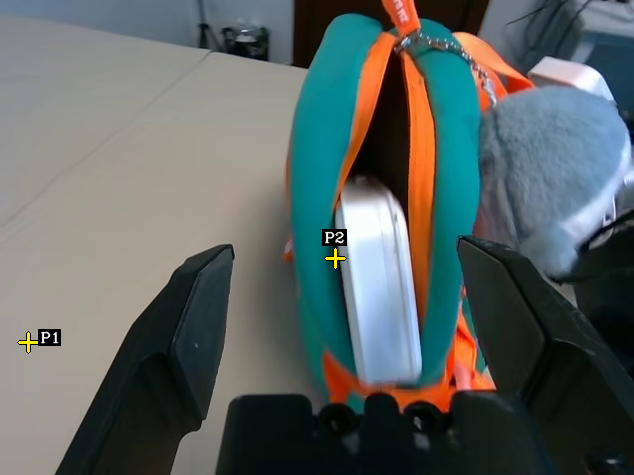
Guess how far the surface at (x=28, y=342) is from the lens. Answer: 0.307 meters
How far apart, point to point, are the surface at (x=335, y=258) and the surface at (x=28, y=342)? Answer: 0.281 meters
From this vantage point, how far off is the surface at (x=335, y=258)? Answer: 0.175 meters
